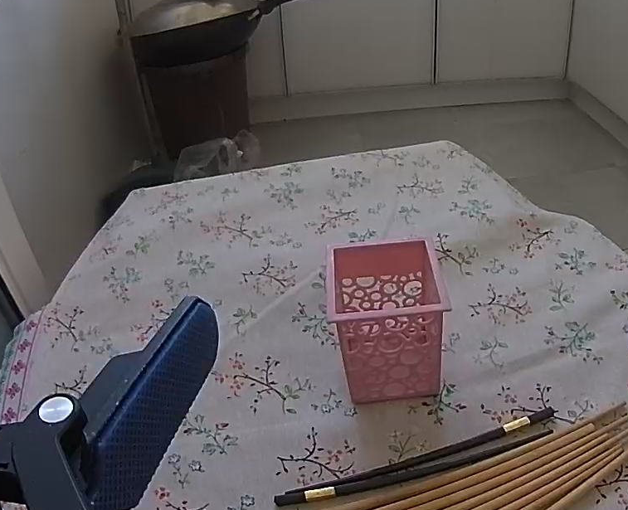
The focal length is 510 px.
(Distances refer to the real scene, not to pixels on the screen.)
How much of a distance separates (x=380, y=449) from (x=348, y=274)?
0.130m

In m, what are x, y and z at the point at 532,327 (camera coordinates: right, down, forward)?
(0.183, 0.068, 0.409)

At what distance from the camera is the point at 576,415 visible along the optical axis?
0.334 m

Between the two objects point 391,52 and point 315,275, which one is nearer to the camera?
point 315,275

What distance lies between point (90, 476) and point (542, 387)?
1.188 ft

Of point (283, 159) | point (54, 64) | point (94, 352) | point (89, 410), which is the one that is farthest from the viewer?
point (283, 159)

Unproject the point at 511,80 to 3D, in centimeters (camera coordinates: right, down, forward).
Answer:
(55.2, -49.0, 130.6)

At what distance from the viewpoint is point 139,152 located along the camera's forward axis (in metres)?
1.256

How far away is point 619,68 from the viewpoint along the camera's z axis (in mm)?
1006

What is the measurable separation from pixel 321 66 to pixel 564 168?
2.200 feet

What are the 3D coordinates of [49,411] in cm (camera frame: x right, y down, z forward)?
(-4.7, 2.9, 7.8)

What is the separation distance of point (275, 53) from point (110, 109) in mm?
451

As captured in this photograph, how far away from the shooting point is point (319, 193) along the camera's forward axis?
0.592 meters

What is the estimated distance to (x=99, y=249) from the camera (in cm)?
56.8

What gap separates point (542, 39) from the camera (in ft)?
4.004

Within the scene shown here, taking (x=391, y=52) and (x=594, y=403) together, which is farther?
(x=391, y=52)

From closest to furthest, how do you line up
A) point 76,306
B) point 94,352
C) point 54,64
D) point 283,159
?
point 94,352 → point 76,306 → point 54,64 → point 283,159

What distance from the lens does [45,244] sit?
2.562 feet

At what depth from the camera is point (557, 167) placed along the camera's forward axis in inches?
42.37

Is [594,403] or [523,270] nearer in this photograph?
[594,403]

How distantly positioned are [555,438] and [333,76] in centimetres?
115.0

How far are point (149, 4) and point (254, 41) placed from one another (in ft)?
0.966

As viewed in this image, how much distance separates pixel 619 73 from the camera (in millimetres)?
1011
